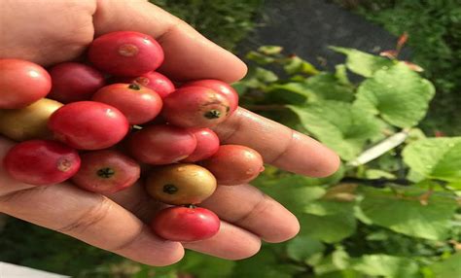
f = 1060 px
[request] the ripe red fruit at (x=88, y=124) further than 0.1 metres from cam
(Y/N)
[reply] Y
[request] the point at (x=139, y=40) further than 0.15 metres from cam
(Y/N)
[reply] Y
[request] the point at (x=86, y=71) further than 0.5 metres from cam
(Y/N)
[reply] N
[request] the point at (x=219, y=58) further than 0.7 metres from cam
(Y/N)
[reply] N
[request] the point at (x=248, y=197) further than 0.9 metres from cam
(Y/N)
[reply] N
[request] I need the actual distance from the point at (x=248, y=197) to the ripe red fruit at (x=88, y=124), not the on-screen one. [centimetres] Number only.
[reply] 8.0
